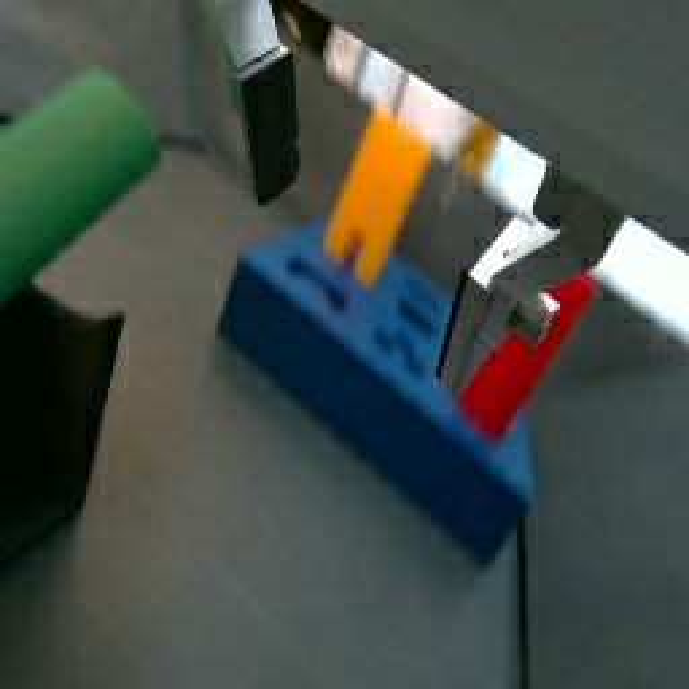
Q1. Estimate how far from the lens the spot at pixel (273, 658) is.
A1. 17.5 centimeters.

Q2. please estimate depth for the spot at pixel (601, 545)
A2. 28.1 centimeters.

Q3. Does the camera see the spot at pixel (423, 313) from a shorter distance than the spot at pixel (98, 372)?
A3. No.

